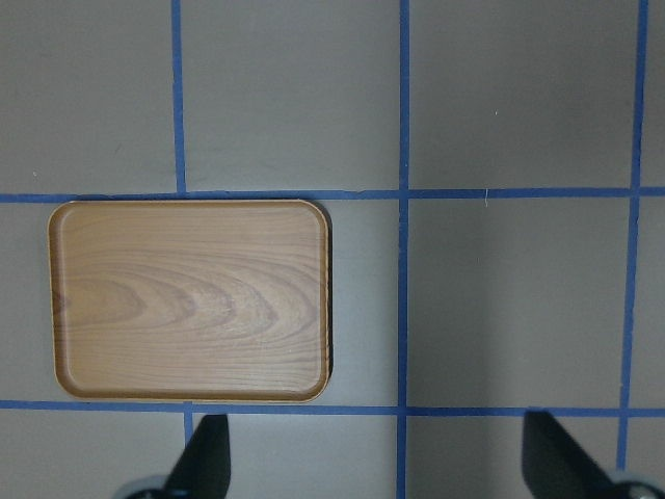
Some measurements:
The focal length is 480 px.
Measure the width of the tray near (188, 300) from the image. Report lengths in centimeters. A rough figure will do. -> 31 cm or so.
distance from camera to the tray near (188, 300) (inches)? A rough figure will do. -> About 21 in from the camera.
